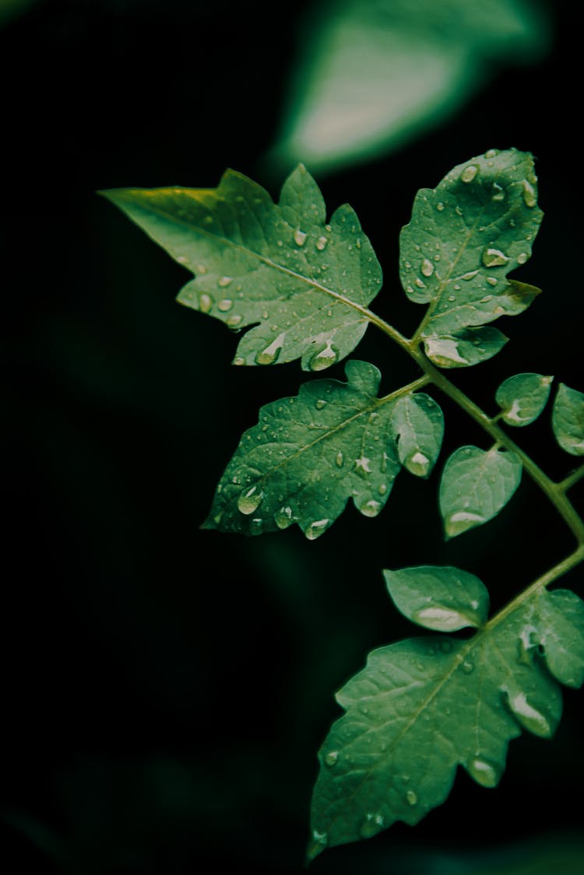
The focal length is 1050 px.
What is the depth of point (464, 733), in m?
0.187
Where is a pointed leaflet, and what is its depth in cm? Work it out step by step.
Position in the image: (265, 264)
Opposite edges: (110, 190), (365, 322)
Size in the image = sqrt((365 - 110)^2 + (322 - 190)^2) = 287 px
Physical size: about 5.2 cm
Depth = focal length * physical size / size in the image = 1050 * 5.2 / 287 = 19.0 cm
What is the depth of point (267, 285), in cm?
19.1
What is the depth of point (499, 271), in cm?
19.1
